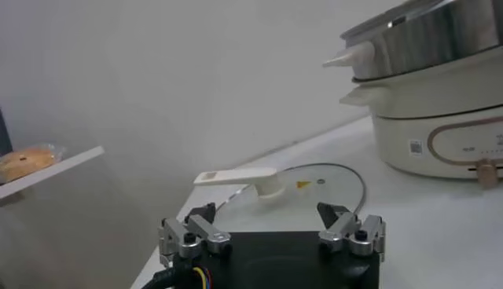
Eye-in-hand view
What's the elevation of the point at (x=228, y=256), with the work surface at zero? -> Relative to the work surface, the height of the point at (x=228, y=256) is 132 mm.
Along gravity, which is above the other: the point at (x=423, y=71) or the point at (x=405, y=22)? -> The one that's higher is the point at (x=405, y=22).
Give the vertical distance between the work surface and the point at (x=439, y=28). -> The point at (x=439, y=28) is 180 mm above the work surface.
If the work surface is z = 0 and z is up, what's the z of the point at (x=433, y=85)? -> Relative to the work surface, the height of the point at (x=433, y=85) is 126 mm.
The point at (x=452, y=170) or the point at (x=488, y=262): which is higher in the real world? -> Of the point at (x=452, y=170) and the point at (x=488, y=262), the point at (x=452, y=170) is higher.
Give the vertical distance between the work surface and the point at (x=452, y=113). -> The point at (x=452, y=113) is 93 mm above the work surface.
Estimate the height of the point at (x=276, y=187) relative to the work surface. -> The point at (x=276, y=187) is 35 mm above the work surface.
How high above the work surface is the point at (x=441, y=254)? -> Measured up from the work surface, the point at (x=441, y=254) is at 0 mm.
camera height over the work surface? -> The camera is 203 mm above the work surface.
